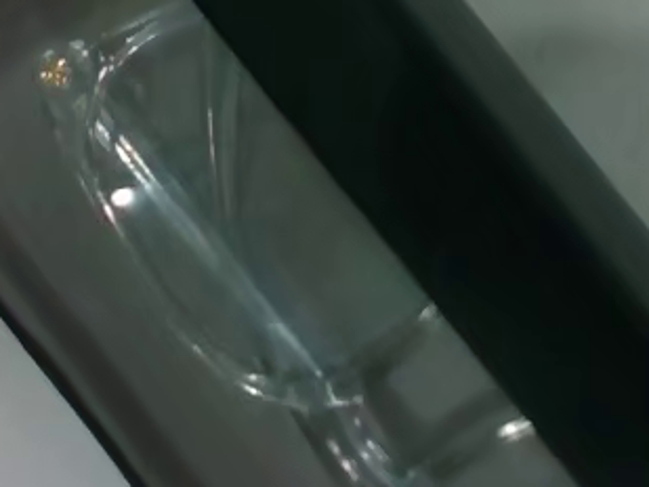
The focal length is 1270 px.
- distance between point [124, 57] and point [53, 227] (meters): 0.03
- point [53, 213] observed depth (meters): 0.21
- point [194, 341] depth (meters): 0.21
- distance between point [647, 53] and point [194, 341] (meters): 0.09
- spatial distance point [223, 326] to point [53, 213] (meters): 0.03
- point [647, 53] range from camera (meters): 0.22
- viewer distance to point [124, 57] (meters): 0.21
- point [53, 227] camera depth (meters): 0.21
